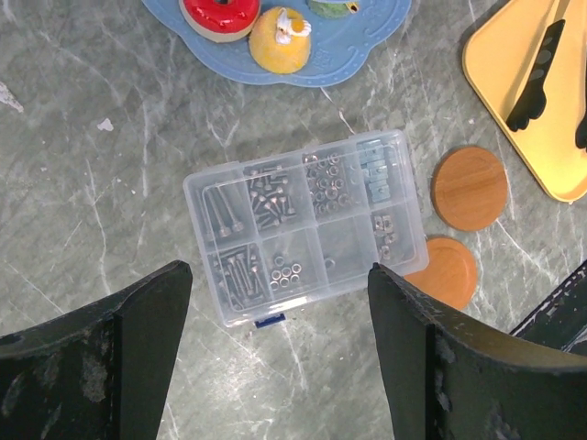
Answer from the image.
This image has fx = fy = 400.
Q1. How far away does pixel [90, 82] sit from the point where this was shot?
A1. 339 millimetres

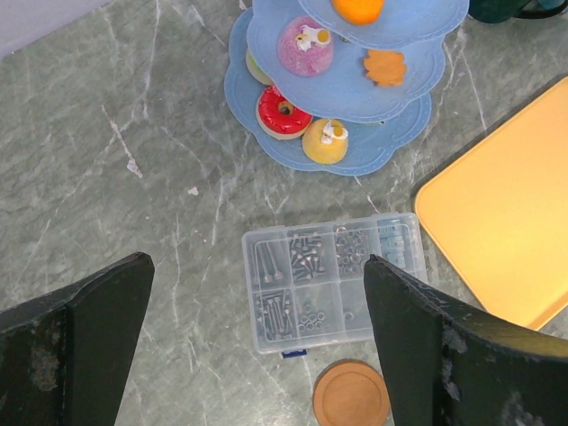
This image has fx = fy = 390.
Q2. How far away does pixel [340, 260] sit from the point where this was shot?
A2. 439 millimetres

